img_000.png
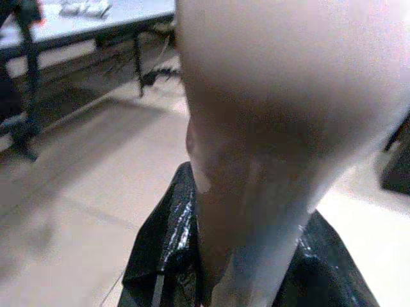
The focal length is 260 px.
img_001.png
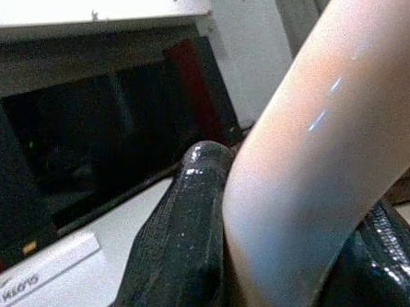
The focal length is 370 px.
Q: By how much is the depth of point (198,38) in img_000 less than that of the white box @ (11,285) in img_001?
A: 96.1 cm
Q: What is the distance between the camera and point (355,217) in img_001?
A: ~6.0 cm
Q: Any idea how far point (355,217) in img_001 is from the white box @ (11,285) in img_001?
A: ~112.9 cm
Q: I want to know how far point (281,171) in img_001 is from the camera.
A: ~6.0 cm
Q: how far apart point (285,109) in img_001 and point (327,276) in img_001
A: ~2.9 cm
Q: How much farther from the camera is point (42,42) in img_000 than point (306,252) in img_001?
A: 43.1 cm
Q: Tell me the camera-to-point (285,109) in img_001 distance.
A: ~6.0 cm
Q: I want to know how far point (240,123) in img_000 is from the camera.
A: ~5.1 cm
